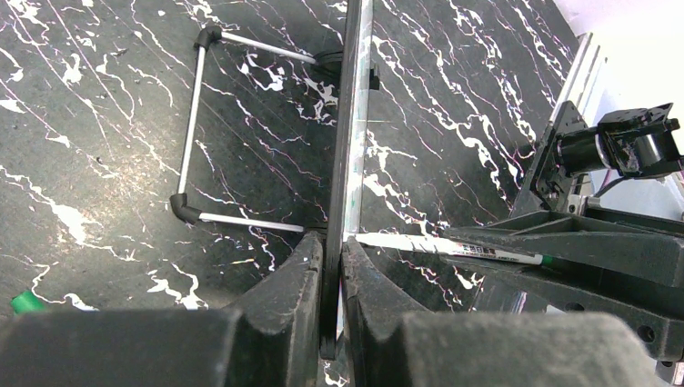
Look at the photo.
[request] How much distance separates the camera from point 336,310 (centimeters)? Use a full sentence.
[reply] Seen from the camera, point 336,310 lies at a depth of 12.4 centimetres.
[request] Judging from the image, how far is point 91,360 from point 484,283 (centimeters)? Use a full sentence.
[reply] Going straight from point 91,360 to point 484,283 covers 47.3 centimetres.
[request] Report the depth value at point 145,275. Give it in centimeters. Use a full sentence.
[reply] Point 145,275 has a depth from the camera of 26.6 centimetres.
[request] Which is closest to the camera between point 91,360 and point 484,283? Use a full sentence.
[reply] Of point 91,360 and point 484,283, the lower depth value goes to point 91,360.
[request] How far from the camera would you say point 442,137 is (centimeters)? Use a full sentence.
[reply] Point 442,137 has a depth from the camera of 45.6 centimetres.
